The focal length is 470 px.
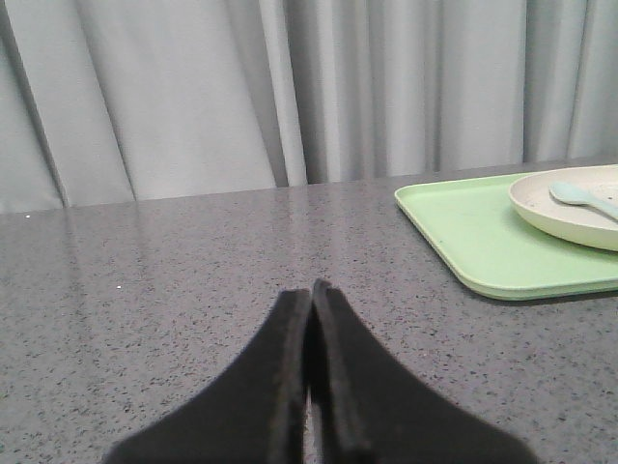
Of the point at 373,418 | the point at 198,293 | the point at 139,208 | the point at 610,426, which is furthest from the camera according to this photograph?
the point at 139,208

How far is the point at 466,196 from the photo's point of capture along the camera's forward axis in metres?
0.54

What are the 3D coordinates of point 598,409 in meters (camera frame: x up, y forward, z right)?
(-0.092, 0.221, 0.134)

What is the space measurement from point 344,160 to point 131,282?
0.34 m

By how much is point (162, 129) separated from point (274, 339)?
0.58 m

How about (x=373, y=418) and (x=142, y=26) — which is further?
(x=142, y=26)

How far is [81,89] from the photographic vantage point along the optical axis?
587 mm

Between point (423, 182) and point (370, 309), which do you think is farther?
point (423, 182)

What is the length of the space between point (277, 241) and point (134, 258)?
0.14 meters

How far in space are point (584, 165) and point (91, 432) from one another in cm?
64.2

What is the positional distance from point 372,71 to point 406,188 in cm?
18.0

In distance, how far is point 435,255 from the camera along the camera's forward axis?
39.8 centimetres

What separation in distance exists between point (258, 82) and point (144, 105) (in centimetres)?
14.8

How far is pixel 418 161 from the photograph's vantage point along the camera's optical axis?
663 mm

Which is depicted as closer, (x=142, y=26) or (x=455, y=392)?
(x=455, y=392)

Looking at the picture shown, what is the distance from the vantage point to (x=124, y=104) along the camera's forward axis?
608 mm

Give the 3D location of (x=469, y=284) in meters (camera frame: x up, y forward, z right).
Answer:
(-0.051, 0.325, 0.109)

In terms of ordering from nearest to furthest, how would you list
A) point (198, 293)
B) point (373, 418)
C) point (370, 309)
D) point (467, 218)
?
point (373, 418) < point (370, 309) < point (198, 293) < point (467, 218)

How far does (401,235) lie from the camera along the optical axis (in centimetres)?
45.0

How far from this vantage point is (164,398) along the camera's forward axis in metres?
0.26

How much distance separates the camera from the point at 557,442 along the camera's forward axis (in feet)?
0.68

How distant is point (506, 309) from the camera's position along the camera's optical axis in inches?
12.23

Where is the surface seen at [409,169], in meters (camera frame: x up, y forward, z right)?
(0.057, 0.662, 0.140)
